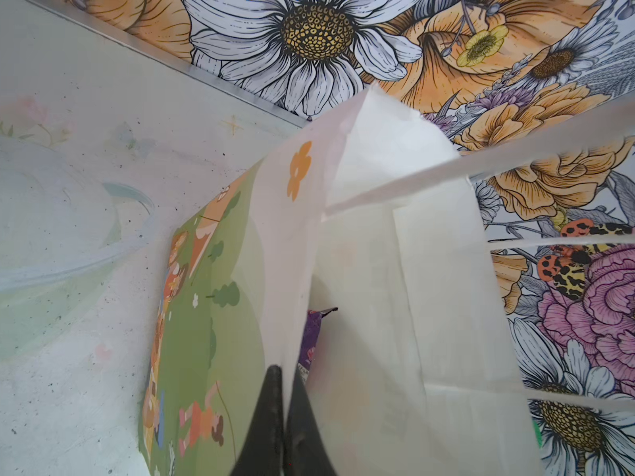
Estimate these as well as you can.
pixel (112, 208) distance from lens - 10.4 in
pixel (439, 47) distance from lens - 16.7 in
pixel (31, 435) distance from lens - 7.6 in
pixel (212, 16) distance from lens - 13.2 in
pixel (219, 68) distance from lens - 16.1 in
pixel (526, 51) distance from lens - 17.8 in
